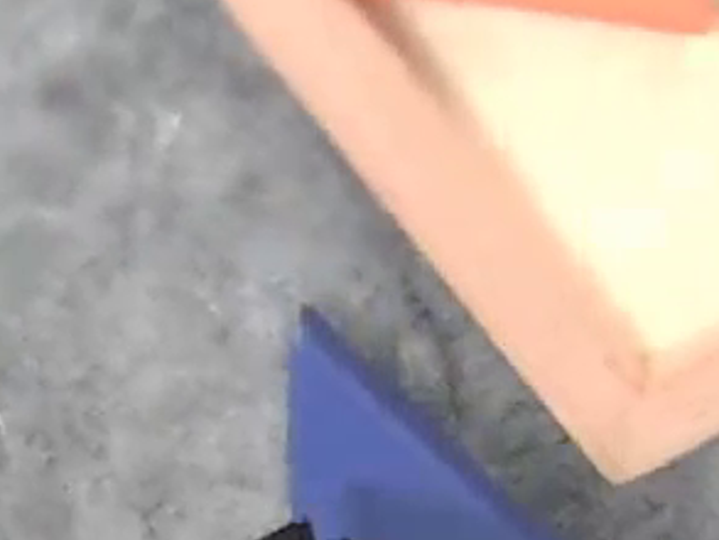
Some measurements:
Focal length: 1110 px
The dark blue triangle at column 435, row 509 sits 0.132 m from the camera.
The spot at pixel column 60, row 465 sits 0.142 m from the camera.
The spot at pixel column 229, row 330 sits 0.132 m from the camera.
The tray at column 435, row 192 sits 0.117 m from the camera.
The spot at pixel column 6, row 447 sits 0.142 m from the camera.
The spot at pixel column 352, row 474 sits 0.132 m from the camera.
